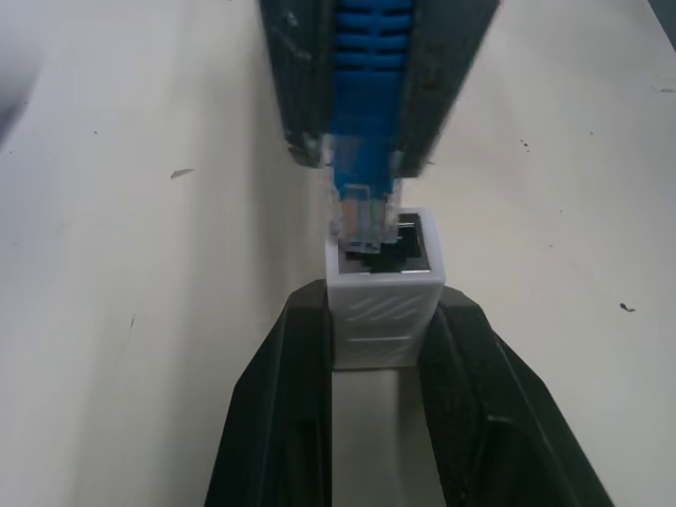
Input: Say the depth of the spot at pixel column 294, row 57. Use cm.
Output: 5.2cm.
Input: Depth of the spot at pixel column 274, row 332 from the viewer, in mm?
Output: Roughly 73mm from the viewpoint.
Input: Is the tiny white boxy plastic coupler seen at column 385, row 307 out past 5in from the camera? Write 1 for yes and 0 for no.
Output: 0
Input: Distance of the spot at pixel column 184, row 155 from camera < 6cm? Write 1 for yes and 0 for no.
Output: 0
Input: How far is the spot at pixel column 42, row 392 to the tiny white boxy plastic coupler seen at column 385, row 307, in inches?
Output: ~3.3in
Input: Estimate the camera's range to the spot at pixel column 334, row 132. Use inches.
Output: About 2.3in from the camera.
